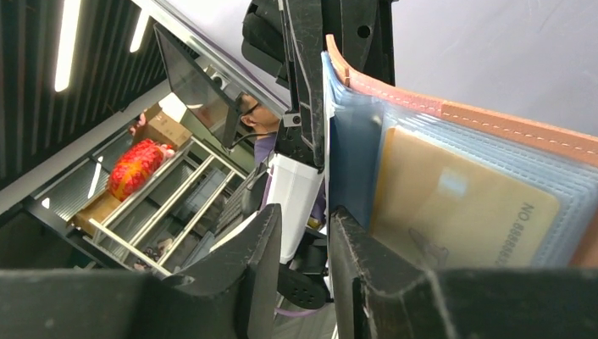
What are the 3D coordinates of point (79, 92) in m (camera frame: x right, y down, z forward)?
(-2.142, -0.750, 3.617)

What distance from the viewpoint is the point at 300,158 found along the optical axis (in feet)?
1.225

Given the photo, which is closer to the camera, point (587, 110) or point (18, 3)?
point (587, 110)

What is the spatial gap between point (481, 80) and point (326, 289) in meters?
0.420

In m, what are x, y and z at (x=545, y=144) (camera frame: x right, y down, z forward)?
(0.068, -0.007, 0.099)

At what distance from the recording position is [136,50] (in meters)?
3.962

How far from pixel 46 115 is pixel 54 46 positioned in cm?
80.3

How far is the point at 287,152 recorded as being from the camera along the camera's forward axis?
375mm

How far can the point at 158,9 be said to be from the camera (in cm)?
71.3

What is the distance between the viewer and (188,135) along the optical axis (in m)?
4.320

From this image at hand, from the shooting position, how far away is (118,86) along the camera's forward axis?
4.162 metres

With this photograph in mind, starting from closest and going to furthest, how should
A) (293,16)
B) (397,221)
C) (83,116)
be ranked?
(397,221), (293,16), (83,116)

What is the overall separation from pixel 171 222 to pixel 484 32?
3951 millimetres

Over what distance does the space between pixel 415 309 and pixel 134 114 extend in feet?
15.983

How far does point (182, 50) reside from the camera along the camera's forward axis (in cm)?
61.5

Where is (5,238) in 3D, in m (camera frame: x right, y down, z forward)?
(-2.809, 0.662, 3.574)

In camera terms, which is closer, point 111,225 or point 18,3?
point 18,3

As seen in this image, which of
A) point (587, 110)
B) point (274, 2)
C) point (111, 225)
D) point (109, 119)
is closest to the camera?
point (274, 2)

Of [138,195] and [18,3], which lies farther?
[138,195]

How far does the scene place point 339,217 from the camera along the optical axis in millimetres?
123

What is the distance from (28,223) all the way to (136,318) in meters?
4.597

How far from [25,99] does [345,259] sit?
375.3 centimetres

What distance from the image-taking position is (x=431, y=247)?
135mm
